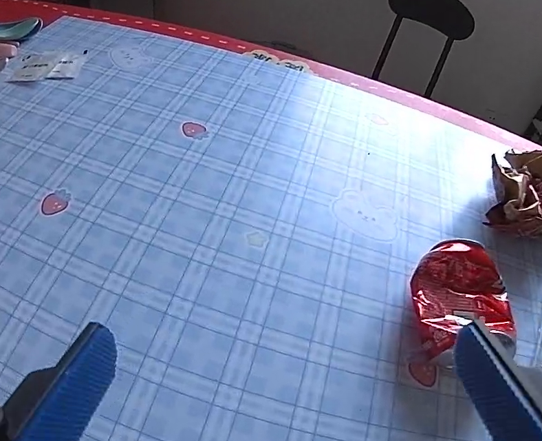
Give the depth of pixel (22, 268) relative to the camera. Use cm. 28
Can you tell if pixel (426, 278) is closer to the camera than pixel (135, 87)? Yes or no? Yes
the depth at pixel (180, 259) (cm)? 32
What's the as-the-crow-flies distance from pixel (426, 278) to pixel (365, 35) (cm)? 113
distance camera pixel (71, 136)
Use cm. 38
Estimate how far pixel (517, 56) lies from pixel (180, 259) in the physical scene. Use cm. 138
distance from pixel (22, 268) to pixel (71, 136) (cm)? 16
